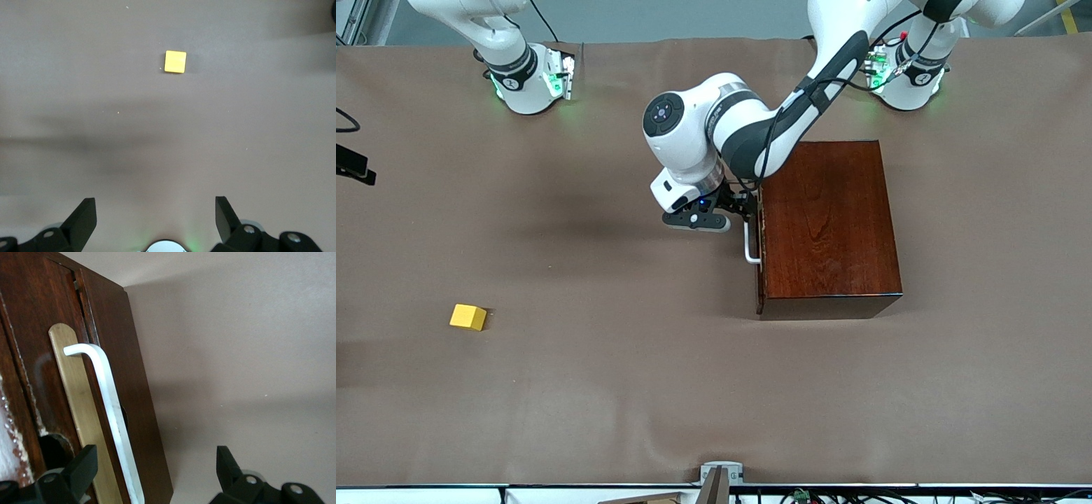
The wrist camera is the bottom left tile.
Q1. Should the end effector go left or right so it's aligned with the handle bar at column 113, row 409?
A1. left

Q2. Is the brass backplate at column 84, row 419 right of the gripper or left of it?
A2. left

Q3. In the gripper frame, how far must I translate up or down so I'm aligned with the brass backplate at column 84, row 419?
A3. up: 2.6 cm

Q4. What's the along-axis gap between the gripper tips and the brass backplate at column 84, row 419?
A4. ~1.7 cm

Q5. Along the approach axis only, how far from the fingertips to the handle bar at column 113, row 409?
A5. ~1.2 cm

